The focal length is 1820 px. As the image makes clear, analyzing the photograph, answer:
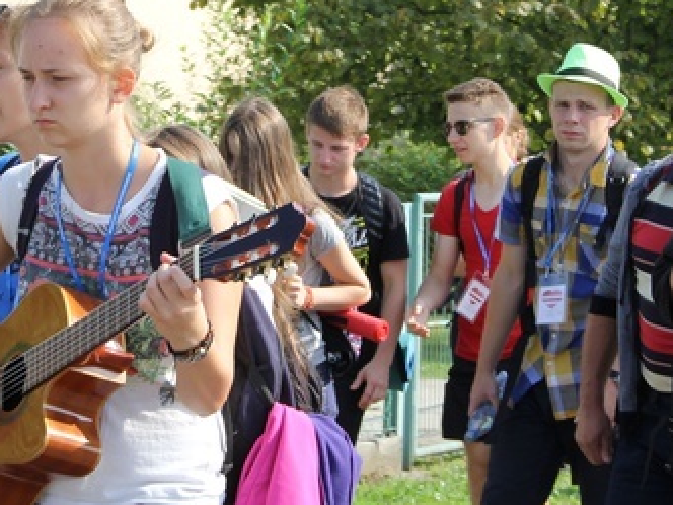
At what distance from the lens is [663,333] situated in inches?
202

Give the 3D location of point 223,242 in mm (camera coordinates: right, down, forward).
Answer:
(-205, -18, 3317)

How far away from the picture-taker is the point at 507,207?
6.51m

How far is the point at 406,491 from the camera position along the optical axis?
9795 mm

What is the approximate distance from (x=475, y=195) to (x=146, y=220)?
418 centimetres

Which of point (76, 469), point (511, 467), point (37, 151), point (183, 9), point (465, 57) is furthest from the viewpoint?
point (183, 9)

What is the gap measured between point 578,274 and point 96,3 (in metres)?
2.76

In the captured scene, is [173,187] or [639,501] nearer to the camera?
[173,187]

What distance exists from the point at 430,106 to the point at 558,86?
7.84 metres

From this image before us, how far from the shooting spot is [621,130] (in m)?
13.8

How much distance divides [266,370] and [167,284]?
1212 mm

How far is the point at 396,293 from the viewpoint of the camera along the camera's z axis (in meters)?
7.69

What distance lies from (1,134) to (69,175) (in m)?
1.01

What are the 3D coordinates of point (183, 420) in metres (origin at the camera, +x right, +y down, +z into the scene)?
(-0.32, 0.35, 3.83)

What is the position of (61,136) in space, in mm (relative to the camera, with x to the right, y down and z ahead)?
(-575, -242, 3782)

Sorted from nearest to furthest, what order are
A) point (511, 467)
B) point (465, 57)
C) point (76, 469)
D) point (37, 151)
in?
point (76, 469) < point (37, 151) < point (511, 467) < point (465, 57)

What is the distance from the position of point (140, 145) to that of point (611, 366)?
7.78 ft

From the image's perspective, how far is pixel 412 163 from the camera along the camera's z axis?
65.8 feet

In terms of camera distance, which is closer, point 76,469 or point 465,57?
point 76,469

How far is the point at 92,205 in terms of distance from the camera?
3877 millimetres

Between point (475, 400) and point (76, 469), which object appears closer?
point (76, 469)

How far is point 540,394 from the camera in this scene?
6262 millimetres

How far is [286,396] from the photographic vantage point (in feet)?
15.1
